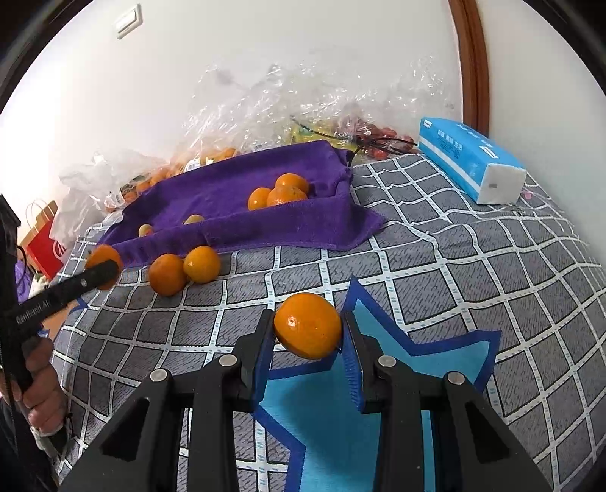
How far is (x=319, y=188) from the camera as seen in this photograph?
0.26 meters

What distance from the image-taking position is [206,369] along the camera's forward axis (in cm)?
6.9

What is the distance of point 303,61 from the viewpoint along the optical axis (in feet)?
1.18

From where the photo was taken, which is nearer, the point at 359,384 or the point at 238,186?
the point at 359,384

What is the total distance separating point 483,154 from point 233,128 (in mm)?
434

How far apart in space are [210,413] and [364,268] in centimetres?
13.5

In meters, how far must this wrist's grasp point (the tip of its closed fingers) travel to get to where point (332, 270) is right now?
0.05

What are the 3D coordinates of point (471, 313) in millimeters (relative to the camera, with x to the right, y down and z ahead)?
(104, 36, 119)

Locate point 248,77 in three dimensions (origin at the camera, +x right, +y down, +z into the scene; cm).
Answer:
(-12.6, -38.5, 37.8)

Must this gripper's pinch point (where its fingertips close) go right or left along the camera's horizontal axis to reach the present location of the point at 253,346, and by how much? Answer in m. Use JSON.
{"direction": "left", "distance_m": 0.023}

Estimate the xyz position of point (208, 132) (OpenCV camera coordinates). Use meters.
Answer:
(-0.205, -0.261, 0.406)

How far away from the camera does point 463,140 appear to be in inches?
8.18

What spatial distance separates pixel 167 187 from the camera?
0.37 meters

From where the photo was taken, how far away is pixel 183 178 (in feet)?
1.20

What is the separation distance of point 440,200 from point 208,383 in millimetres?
253

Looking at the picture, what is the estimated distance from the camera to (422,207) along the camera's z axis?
0.738 ft

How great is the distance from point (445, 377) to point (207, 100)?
0.53 metres

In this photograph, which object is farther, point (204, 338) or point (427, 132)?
point (427, 132)

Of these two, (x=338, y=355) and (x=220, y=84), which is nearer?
(x=338, y=355)

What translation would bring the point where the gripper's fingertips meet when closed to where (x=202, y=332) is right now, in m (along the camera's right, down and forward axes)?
(-0.080, 0.020, 0.028)

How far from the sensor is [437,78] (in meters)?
0.35

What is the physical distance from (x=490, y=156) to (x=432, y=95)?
325mm

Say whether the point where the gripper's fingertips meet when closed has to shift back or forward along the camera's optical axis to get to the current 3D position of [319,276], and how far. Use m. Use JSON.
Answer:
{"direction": "forward", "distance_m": 0.041}

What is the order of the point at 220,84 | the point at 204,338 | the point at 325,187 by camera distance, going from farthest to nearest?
1. the point at 220,84
2. the point at 325,187
3. the point at 204,338

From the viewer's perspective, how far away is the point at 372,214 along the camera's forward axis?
22.1 centimetres

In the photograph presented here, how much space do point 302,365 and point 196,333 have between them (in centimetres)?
8.7

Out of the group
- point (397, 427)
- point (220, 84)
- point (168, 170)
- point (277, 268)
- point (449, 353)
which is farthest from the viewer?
point (168, 170)
